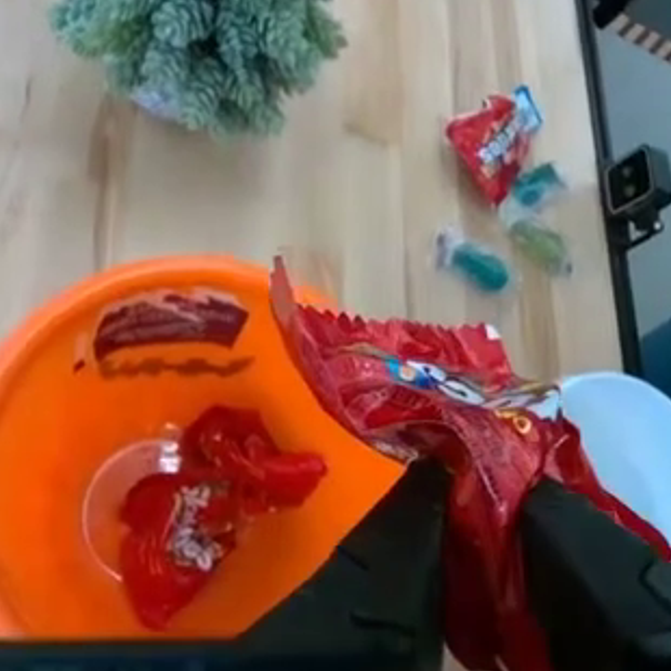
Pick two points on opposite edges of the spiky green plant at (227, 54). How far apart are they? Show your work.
Real size ≈ 12.6 cm
Edge pixels: (76, 54), (336, 54)
Size in pixels = 336 - 76 = 260 px
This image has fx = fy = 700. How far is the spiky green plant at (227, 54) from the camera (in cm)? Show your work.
Depth = focal length * real size / size in pixels = 700 * 12.6 / 260 = 33.9 cm
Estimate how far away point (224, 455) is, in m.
0.340
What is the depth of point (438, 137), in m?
0.514
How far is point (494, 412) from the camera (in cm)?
11.3
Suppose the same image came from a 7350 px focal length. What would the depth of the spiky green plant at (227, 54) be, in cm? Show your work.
Depth = focal length * real size / size in pixels = 7350 * 12.6 / 260 = 356.2 cm
